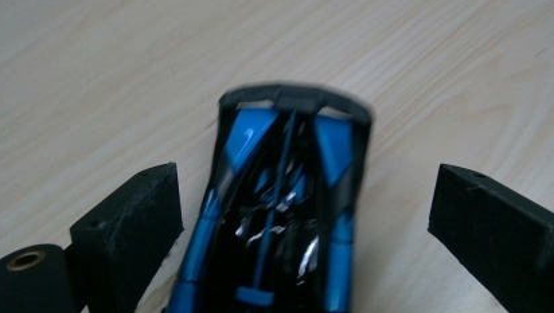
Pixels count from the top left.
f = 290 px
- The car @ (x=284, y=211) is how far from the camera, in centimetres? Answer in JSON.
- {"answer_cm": 11.7}
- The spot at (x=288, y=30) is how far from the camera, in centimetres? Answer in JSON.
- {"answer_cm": 20.0}
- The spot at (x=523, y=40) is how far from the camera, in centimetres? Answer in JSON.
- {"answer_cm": 17.9}
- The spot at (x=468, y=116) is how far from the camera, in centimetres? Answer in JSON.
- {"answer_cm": 15.7}
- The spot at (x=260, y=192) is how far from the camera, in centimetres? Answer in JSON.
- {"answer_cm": 12.1}
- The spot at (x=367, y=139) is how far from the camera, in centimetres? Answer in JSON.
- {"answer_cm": 13.2}
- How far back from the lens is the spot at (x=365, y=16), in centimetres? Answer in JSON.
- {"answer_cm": 20.0}
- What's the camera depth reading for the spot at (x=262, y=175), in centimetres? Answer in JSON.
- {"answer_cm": 12.3}
